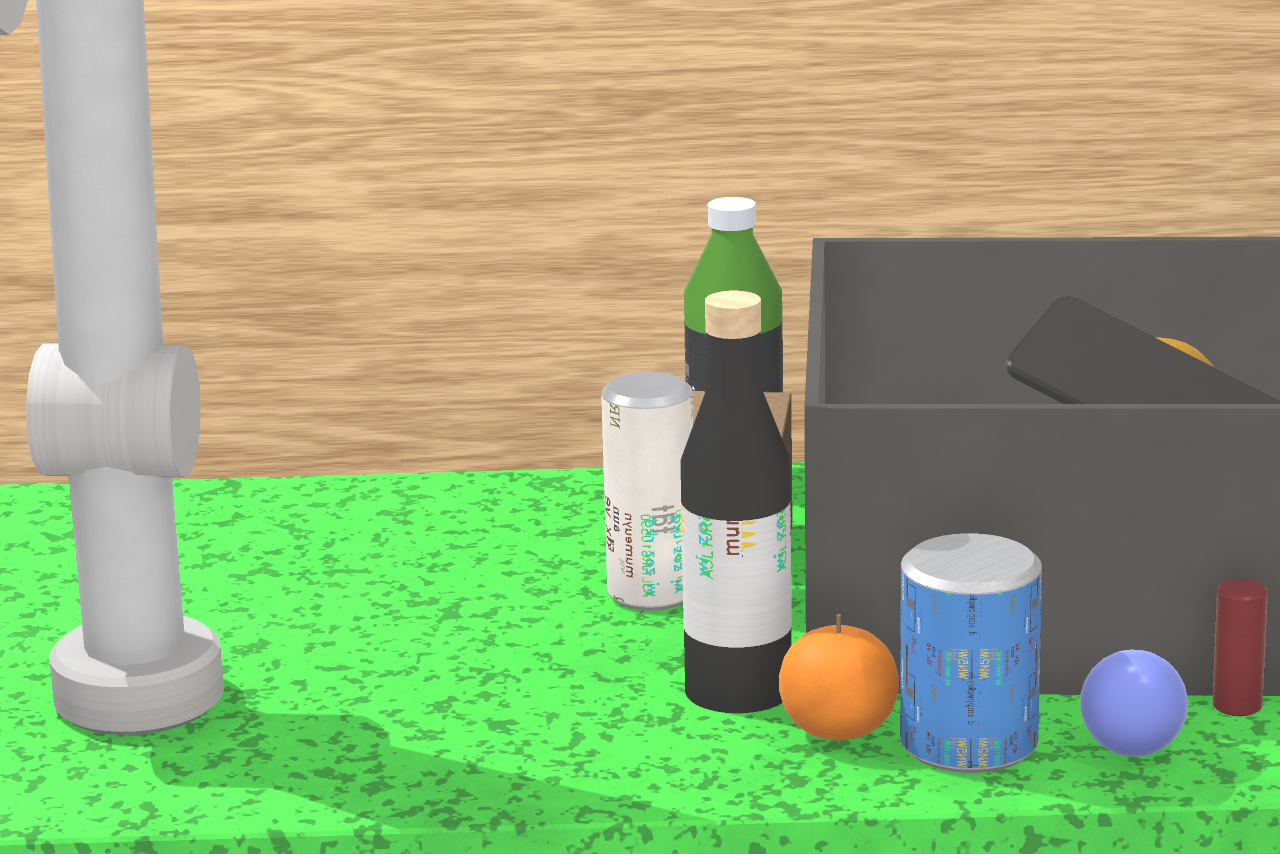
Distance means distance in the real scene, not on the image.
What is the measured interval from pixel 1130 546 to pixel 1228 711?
4.14 inches

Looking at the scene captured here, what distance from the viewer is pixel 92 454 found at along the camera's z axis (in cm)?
180.7

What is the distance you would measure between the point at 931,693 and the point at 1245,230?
2.656 ft

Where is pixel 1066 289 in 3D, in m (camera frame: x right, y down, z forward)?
(0.265, -0.085, 2.097)

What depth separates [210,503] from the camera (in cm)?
216.8

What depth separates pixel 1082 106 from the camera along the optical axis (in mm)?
2440

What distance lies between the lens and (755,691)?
1859mm

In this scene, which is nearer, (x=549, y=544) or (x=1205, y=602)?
(x=1205, y=602)

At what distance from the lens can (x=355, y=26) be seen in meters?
2.410

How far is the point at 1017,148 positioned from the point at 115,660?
882 millimetres

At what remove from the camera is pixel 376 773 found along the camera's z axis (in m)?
1.805

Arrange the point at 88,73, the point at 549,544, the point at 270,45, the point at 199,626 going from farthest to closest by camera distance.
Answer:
the point at 270,45, the point at 549,544, the point at 199,626, the point at 88,73

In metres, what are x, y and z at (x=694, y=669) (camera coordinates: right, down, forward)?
(0.030, 0.134, 1.867)

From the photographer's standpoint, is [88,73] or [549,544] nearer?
[88,73]

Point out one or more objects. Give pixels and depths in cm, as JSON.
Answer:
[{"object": "ball", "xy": [1134, 703], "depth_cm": 177.0}, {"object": "cylinder", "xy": [1239, 647], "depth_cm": 182.8}]

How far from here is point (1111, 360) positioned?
6.299 ft

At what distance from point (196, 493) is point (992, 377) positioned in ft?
1.700

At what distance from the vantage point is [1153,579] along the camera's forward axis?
1.847m
